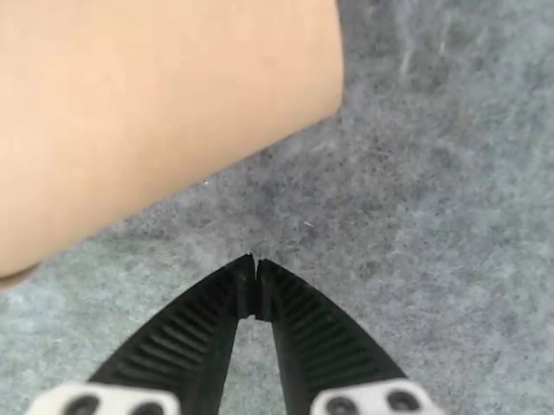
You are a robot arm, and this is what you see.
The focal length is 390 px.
please estimate depth for the point at (372, 52)
(in mm)
Answer:
122 millimeters.
If I'm looking through this camera, how far away is the point at (279, 178)? (in mm)
Answer:
130 millimeters.
what depth is the point at (541, 245) at
(in mm)
Answer:
138 millimeters.
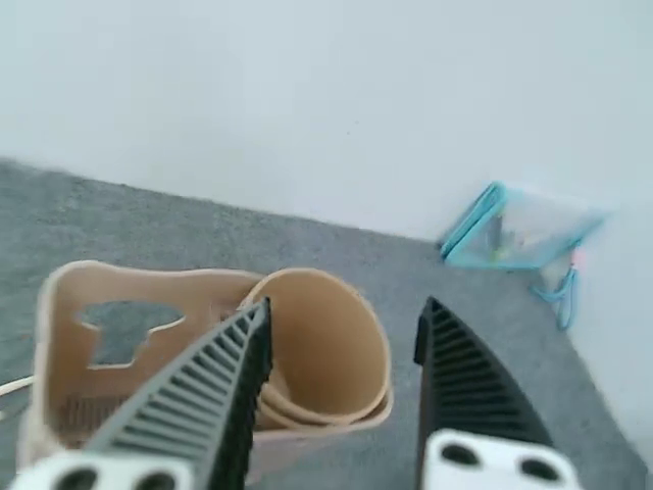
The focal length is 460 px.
please estimate depth for the point at (401, 75)
(in mm)
Answer:
411 millimeters.
If I'm looking through this camera, how far away is the point at (587, 88)? (in mm)
Answer:
464 millimeters.
what depth is the point at (629, 290) at
(in mm)
Answer:
573 millimeters.
